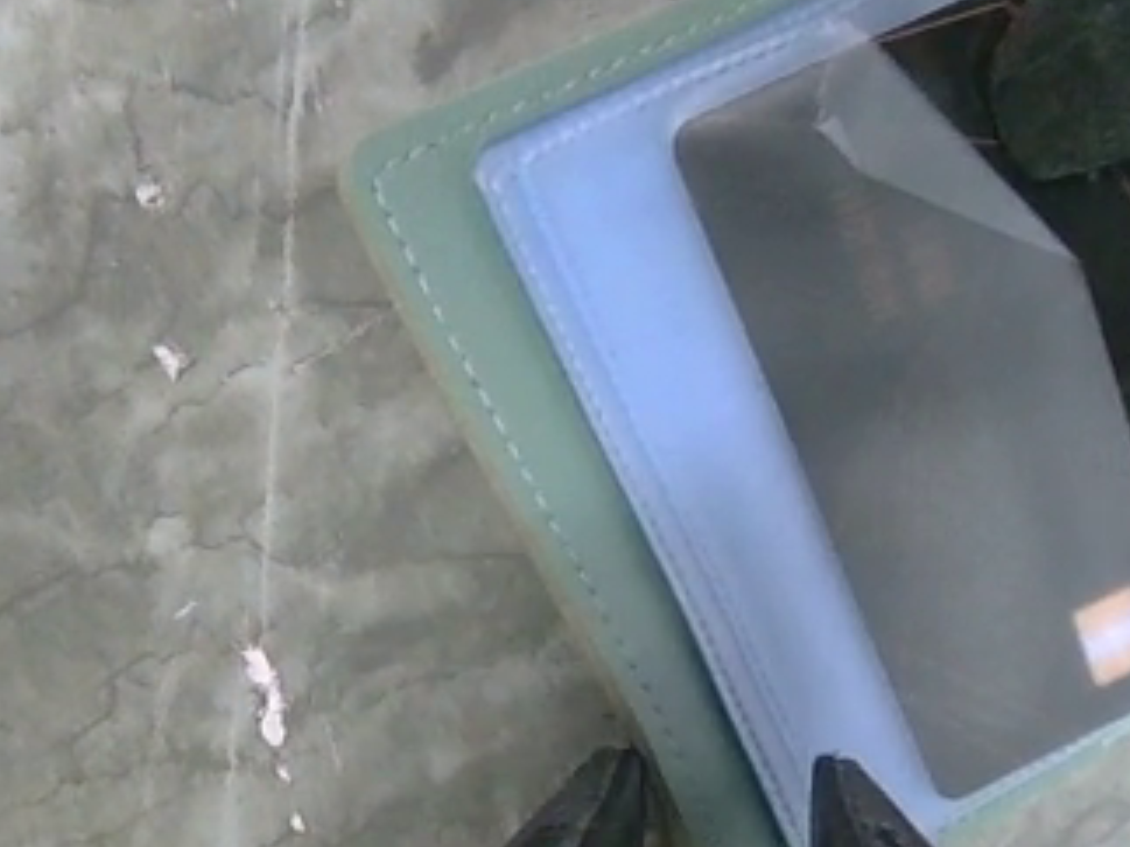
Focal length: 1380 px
Let me know the depth of the grey credit card. A rough figure will do. Answer in a sentence.

Looking through the camera, the grey credit card is about 6 in away.

Roughly how long would you say the grey credit card is? A rough figure will do. Answer in a sentence.

In the real world, the longest dimension of the grey credit card is about 3 in.

is the grey credit card thinner than 0.7 in across
Return a boolean.

false

